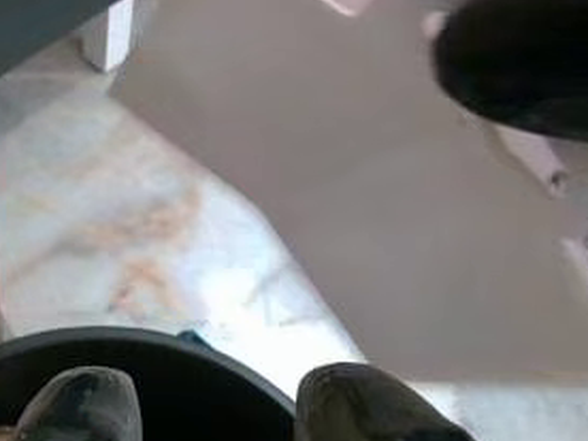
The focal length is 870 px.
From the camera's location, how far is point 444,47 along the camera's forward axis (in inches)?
5.72

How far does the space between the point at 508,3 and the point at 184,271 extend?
74.1cm

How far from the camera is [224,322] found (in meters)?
0.836

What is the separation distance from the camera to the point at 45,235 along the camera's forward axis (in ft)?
2.778

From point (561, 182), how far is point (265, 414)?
1.150 ft

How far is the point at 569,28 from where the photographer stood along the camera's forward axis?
0.432 ft

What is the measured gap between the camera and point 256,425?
49.2 cm

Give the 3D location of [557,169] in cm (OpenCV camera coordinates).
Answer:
(4.5, -0.8, 16.0)

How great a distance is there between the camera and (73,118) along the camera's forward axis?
3.068 ft

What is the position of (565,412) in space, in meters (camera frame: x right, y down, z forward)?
(0.261, 0.187, 0.869)

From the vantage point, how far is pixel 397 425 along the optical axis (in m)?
0.077

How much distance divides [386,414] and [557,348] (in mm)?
113

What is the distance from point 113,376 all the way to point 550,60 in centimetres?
8.0

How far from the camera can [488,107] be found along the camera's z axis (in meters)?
0.143

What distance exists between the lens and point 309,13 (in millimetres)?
168

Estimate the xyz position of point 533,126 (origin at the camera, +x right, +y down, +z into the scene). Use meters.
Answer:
(0.037, -0.014, 0.145)

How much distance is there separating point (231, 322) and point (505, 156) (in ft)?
2.262
